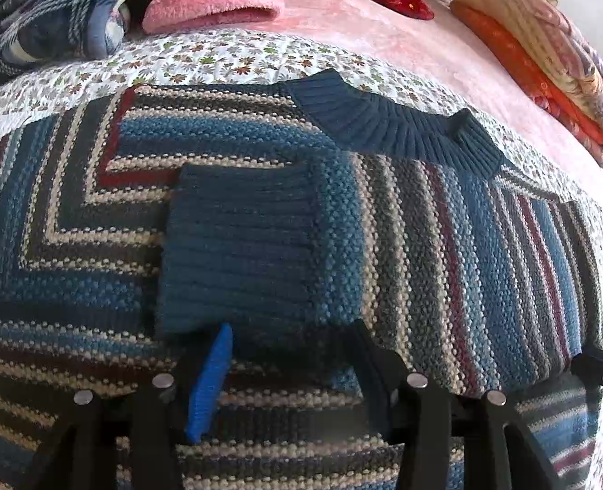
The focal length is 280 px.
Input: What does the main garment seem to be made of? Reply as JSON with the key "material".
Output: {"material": "knitted yarn"}
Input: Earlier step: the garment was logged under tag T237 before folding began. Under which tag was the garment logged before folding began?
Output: Tag T237
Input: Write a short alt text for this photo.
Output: A striped knit garment lies on a bed-like surface with one sleeve folded across it, seen from between black gripper parts.
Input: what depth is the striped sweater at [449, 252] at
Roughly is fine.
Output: 140 millimetres
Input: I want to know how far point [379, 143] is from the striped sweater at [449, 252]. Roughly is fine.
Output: 82 millimetres
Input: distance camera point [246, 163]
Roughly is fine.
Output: 146 millimetres
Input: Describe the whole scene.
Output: A striped knit garment is laid out on a floral-patterned cloth, with a sleeve folded over its front. Other fabrics, including pink and orange ones, lie behind it. Black gripper parts, one with a blue piece, reach in from the bottom of the view.
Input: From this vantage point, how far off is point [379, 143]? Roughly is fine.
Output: 171 millimetres
